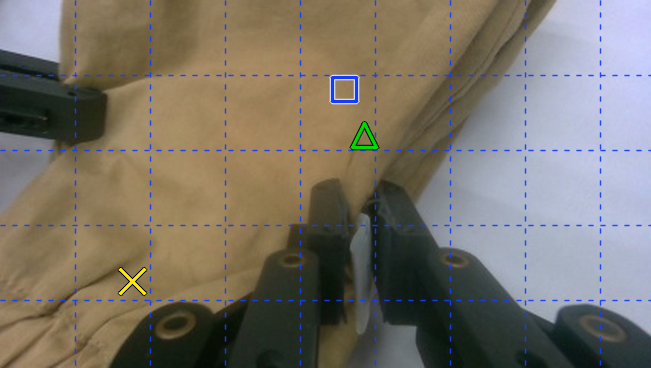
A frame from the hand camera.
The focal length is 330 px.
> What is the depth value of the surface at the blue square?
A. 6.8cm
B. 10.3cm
B
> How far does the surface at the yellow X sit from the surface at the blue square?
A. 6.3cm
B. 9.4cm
B
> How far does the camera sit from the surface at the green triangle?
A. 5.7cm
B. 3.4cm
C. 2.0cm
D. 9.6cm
D
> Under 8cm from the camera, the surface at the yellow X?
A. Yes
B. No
B
